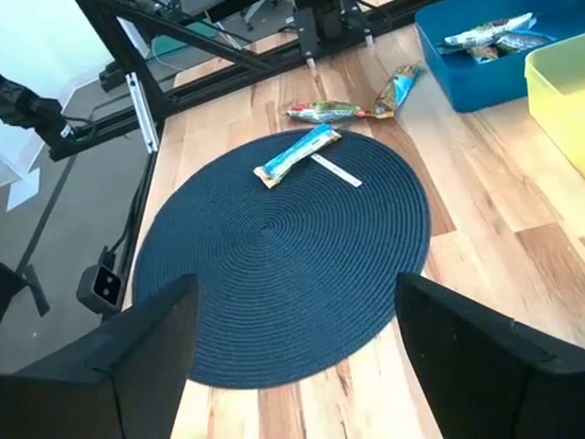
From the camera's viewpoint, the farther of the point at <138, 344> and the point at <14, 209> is the point at <14, 209>.
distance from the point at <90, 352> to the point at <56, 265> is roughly 221.6 centimeters
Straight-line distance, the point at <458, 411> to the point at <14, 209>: 302.7 centimeters.
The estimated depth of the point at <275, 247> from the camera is 46.4 centimeters.
